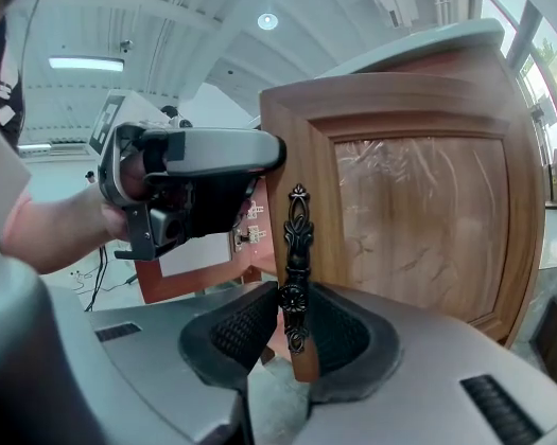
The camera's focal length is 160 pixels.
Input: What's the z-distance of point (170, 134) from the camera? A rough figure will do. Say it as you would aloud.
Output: Nine centimetres.
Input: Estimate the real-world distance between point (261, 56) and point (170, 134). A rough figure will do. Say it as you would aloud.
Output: Seven hundred fifty-nine centimetres.
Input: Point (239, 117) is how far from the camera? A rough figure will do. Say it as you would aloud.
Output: Three hundred ninety centimetres.
